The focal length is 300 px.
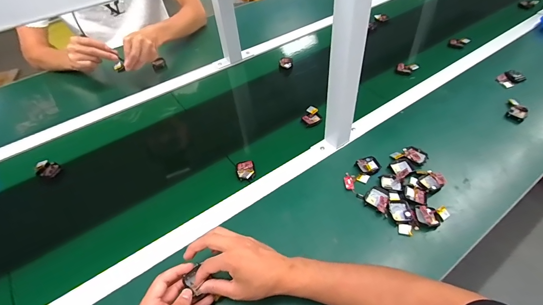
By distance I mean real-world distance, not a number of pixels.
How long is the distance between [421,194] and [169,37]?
2.552ft

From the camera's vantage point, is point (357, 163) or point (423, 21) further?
point (423, 21)

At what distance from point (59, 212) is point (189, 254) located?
1.012 metres

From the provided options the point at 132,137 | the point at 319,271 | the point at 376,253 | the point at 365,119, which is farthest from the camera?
the point at 365,119

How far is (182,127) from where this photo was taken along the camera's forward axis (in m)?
1.282

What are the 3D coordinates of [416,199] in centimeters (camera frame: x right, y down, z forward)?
(26.1, 8.6, 52.3)

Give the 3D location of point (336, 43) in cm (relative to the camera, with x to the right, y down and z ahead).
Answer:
(10.4, -17.2, 48.5)

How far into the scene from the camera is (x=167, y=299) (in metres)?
0.412

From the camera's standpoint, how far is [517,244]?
112.3 cm

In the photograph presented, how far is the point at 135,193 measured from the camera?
1245 millimetres

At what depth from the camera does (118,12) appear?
3.238ft

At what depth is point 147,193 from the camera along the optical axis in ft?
4.101

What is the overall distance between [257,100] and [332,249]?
0.590 metres

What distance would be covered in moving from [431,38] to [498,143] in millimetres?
793

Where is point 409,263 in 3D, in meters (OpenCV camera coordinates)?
(0.220, 0.176, 0.457)

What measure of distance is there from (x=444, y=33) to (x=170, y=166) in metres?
1.212

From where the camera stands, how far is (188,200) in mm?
622

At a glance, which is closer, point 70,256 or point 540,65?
point 70,256

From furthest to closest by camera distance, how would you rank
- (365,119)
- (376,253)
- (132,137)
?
1. (365,119)
2. (132,137)
3. (376,253)

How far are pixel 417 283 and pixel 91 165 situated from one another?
3.920 ft

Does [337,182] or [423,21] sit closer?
[337,182]

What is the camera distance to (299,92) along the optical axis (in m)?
0.859

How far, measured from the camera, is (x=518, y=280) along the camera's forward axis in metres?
1.123
